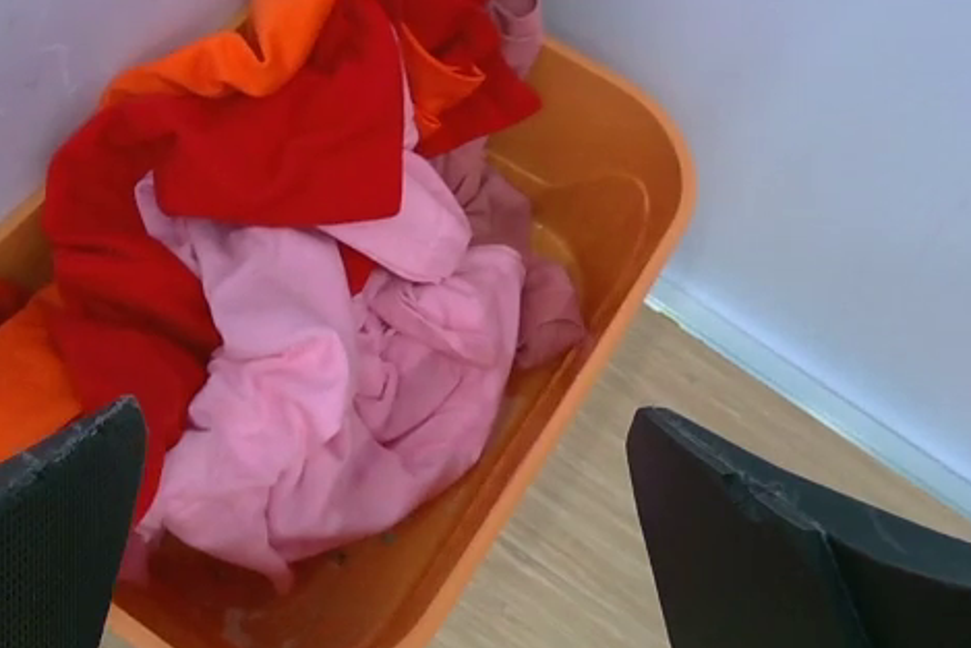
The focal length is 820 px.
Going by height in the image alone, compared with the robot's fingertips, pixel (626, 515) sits lower.
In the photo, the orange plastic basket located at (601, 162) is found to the right of the gripper.
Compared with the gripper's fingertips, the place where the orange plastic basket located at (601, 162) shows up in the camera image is higher.
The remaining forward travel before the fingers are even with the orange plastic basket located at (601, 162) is 0.31 metres.
